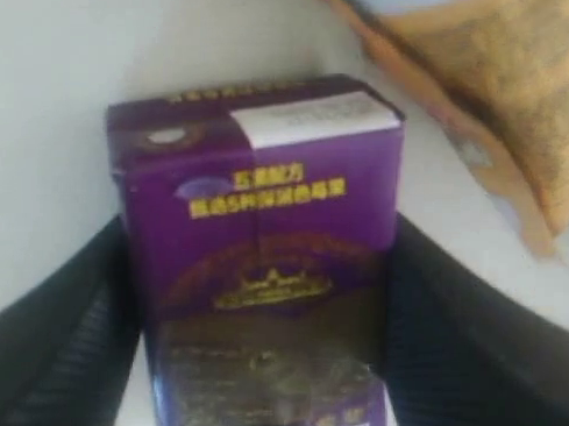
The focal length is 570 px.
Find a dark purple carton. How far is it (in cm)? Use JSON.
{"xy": [257, 234], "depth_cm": 9.7}
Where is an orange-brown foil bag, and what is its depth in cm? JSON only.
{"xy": [512, 48], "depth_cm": 8.2}
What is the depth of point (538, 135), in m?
0.096
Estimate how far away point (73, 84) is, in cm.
11.3
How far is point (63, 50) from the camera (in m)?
0.110
